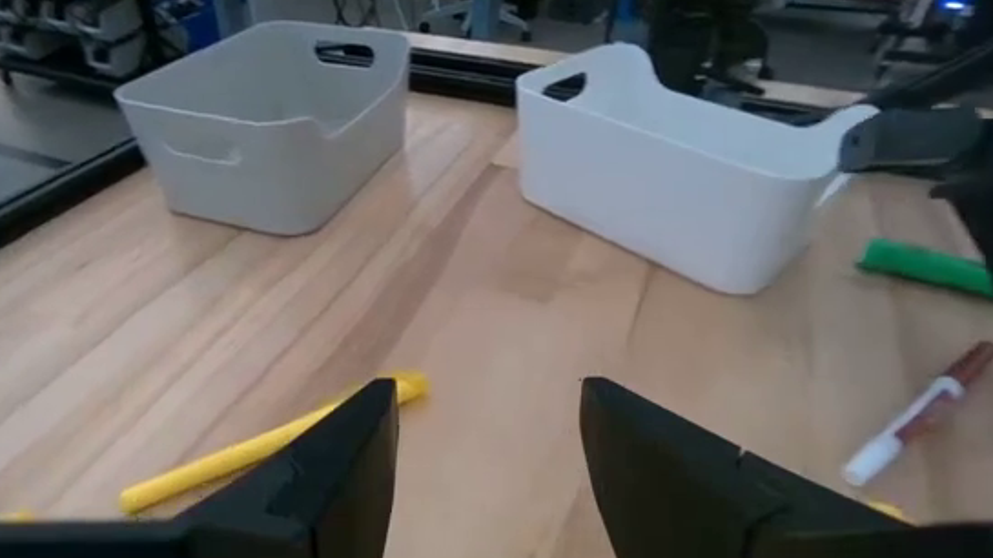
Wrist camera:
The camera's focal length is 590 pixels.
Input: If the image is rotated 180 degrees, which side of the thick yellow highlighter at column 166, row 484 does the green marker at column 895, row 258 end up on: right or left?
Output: Left
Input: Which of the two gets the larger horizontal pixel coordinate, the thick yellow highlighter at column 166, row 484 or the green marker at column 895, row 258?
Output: The green marker
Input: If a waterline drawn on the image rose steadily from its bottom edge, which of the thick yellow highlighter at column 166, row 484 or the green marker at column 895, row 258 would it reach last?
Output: The green marker
